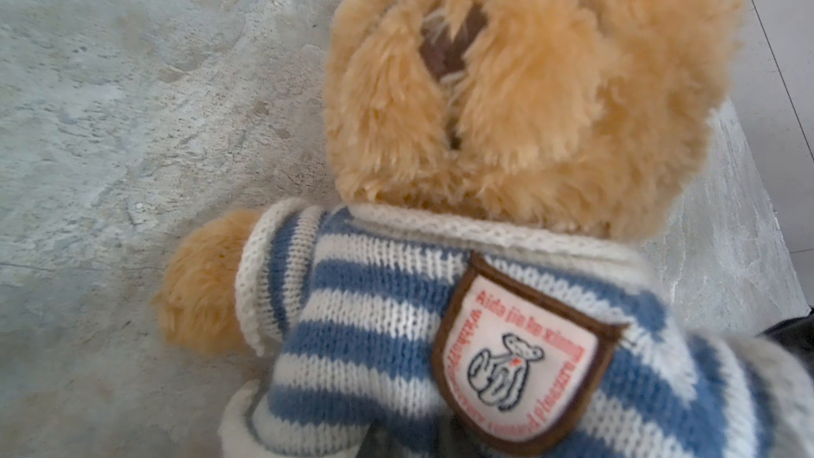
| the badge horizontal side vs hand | Right. |
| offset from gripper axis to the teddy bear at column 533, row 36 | Right: 3 cm and up: 9 cm. |
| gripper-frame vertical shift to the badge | Up: 3 cm. |
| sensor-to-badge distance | 8 cm. |
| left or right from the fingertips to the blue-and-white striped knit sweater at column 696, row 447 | Right. |
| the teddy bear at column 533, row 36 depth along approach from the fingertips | 3 cm. |
